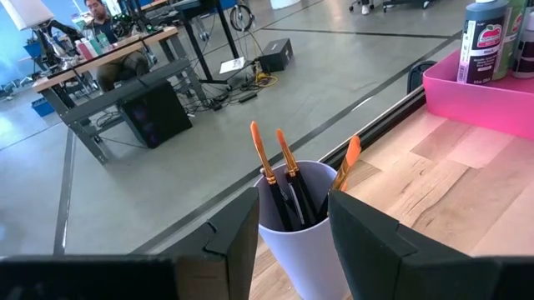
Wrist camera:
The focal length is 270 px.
required lateral move for the cup ... right
the cup forward offset from fingertips along the gripper's pointing direction (cm) ... 6.5
fingers-to-cup vertical offset, tool frame (cm; use signs: + is up) ... -7.9
